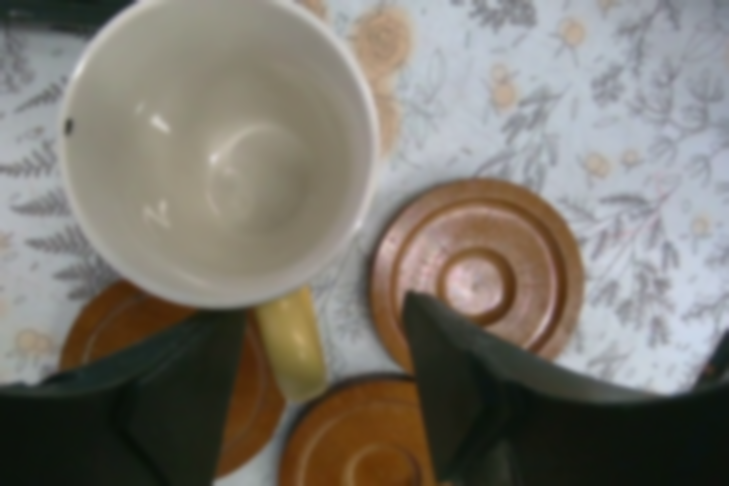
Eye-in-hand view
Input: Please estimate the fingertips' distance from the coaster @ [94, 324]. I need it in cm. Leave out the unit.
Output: 12.4
